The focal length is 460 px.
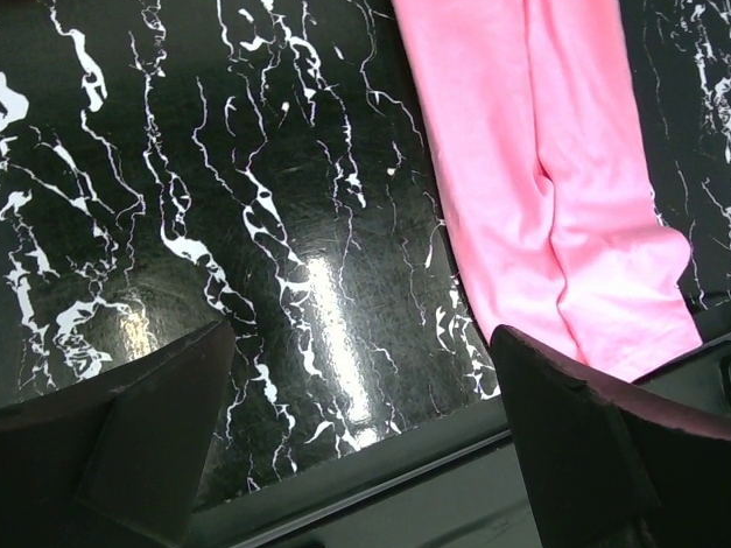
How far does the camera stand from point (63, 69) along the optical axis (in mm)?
286

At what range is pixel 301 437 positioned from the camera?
32.6 cm

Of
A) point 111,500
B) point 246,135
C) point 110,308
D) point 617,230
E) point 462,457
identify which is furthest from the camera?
point 617,230

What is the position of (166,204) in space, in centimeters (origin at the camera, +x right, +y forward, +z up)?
(-13.3, 30.2, 4.6)

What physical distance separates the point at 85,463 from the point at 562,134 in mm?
412

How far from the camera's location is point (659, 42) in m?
0.43

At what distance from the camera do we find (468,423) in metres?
0.37

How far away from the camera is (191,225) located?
30.6 centimetres

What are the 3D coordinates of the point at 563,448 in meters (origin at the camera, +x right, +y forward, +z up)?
(0.043, 0.097, -0.038)

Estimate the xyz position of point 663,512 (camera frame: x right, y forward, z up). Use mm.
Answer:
(43, 65, -35)

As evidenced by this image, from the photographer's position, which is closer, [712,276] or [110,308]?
[110,308]

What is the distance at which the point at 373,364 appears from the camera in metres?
0.34

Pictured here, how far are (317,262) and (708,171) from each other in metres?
0.40

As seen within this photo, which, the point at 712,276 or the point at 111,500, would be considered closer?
the point at 111,500

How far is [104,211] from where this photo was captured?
0.29 m

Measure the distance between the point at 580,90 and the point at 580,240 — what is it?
13.3cm

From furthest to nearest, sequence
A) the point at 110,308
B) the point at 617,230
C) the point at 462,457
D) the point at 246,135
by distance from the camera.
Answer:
the point at 617,230
the point at 462,457
the point at 246,135
the point at 110,308

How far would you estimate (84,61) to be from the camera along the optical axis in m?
0.29

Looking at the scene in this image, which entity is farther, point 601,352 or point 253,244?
point 601,352

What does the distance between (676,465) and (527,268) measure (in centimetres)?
32.5

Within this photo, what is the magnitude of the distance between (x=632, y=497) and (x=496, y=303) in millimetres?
297

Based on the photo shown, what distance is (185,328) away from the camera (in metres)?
0.30
